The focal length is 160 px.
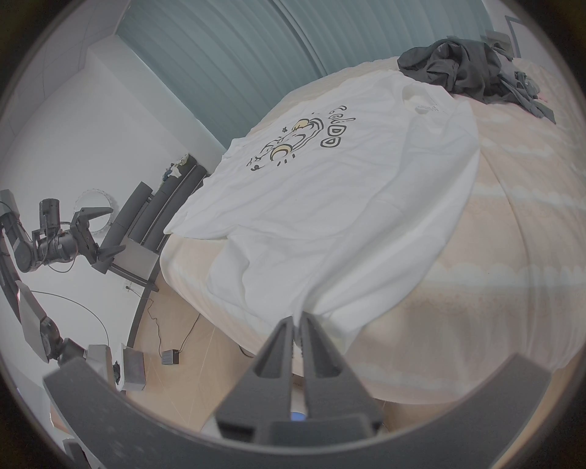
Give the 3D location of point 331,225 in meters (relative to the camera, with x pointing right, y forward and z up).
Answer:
(0.034, 0.135, 0.008)

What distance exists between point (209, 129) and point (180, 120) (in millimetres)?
413

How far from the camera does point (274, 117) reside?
1.963 ft

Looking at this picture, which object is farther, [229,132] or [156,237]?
[229,132]

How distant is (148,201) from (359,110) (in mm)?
2038

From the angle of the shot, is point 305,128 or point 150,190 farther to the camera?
point 150,190

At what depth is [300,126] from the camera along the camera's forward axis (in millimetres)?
326

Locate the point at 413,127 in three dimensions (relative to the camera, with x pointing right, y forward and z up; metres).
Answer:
(0.155, 0.147, 0.138)

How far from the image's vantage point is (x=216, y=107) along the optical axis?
4.772 ft

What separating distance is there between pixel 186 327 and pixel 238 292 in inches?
42.04

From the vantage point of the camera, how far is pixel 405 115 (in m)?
0.167

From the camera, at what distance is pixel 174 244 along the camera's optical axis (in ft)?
1.138

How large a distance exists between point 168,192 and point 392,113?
2009 millimetres

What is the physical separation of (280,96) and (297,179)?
5.622ft

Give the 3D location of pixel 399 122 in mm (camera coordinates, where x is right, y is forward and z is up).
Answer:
(150, 167, 159)

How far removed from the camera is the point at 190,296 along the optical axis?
0.768 ft

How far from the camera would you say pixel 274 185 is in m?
0.221

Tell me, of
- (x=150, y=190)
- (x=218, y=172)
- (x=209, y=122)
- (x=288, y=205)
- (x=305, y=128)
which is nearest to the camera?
(x=288, y=205)

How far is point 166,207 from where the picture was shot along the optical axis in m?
1.433

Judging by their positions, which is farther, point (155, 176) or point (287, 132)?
point (155, 176)

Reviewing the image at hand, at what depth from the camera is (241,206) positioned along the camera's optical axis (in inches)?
9.22

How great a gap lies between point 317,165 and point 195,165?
2131 mm

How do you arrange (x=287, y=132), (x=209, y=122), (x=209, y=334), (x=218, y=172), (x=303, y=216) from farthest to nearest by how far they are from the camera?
(x=209, y=122) > (x=209, y=334) > (x=218, y=172) > (x=287, y=132) > (x=303, y=216)
